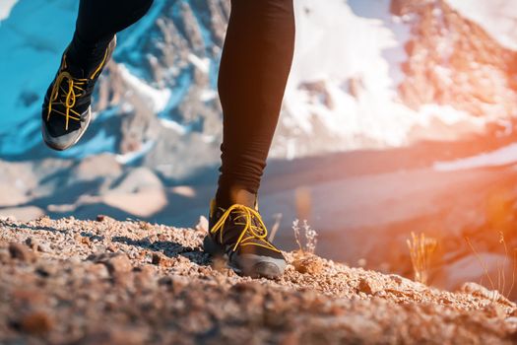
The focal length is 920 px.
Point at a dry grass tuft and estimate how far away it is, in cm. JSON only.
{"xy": [420, 255], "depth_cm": 257.8}
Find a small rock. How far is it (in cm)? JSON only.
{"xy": [480, 291], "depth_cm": 256.8}
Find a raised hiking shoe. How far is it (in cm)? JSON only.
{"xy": [71, 101], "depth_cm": 212.4}
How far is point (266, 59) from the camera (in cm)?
185.9
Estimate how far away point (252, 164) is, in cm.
190.5
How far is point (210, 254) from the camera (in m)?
2.016
